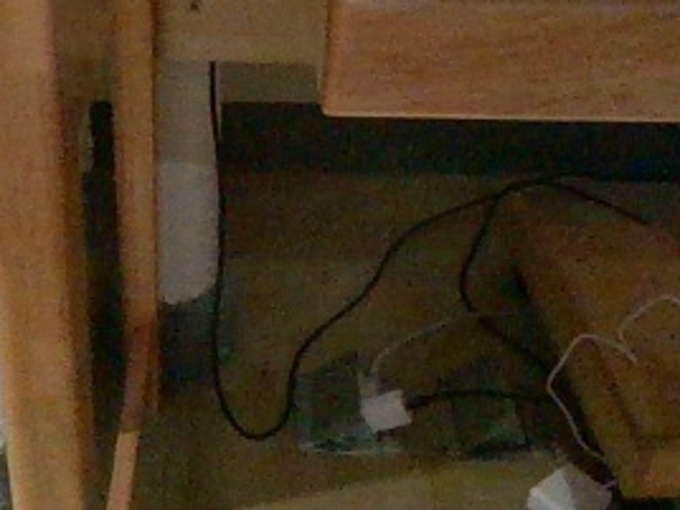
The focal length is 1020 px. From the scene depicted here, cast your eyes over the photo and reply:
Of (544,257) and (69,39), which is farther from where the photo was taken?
(544,257)

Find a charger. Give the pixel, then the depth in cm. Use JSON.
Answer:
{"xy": [559, 498], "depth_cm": 103.7}

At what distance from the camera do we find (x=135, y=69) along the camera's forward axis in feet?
2.638

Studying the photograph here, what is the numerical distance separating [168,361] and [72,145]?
2.390 ft

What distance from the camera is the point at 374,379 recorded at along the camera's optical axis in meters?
1.165

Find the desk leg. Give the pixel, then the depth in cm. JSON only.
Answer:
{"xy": [39, 313], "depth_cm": 42.0}

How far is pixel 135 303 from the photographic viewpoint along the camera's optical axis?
0.943 meters

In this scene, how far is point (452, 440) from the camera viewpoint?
3.646 ft

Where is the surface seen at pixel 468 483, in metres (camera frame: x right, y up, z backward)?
(0.128, -0.232, -1.069)

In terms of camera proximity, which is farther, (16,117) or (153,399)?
(153,399)

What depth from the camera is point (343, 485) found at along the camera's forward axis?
3.423 feet

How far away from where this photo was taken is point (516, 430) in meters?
1.129

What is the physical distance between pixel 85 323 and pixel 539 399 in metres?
0.801

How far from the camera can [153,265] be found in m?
0.945

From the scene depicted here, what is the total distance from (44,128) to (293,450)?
2.456 feet

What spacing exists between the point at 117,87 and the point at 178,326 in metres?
0.343

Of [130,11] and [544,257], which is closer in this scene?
[130,11]

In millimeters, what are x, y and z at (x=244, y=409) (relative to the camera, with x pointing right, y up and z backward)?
(-105, -168, -1110)

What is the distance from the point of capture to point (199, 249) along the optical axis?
1.026 meters
